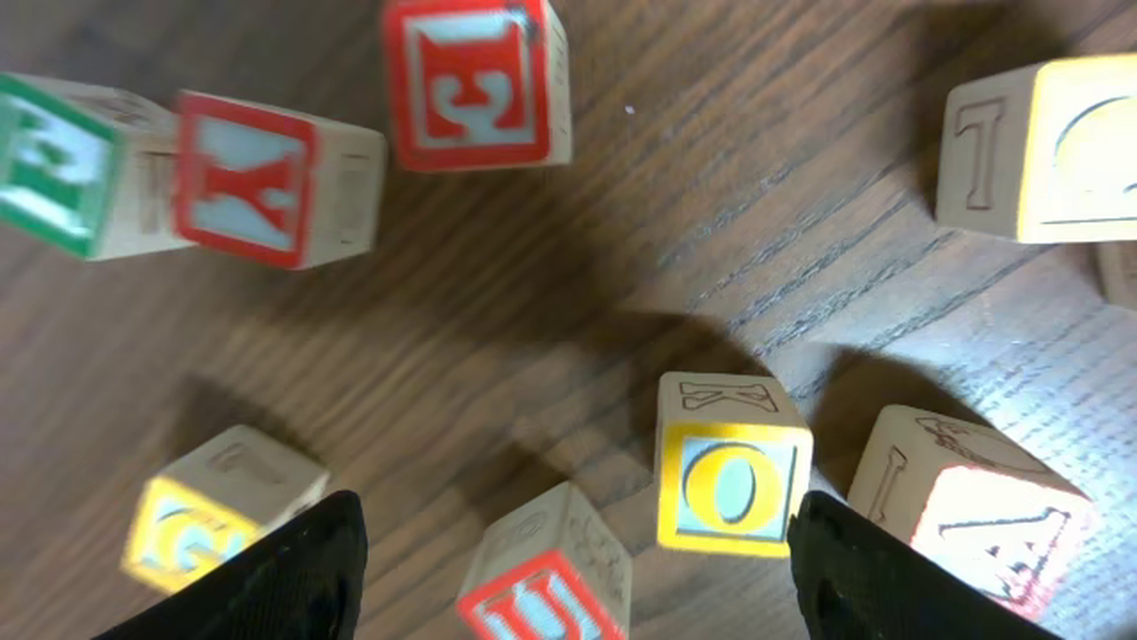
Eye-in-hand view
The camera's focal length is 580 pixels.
How wide should I open the fingers to get around the skewed yellow cube at column 732, row 434, in millimeters? 31 millimeters
How much distance lies between the skewed yellow cube at column 732, row 434 and the red-lettered cube at column 281, row 169, point to point, in millimeters? 103 millimeters
How far into the scene is the red-lettered cube at column 281, row 169, counting from the camera, in millimeters? 112 millimeters
How far into the scene is the skewed yellow cube at column 732, row 434, counting from the camera, in millimeters? 115 millimeters
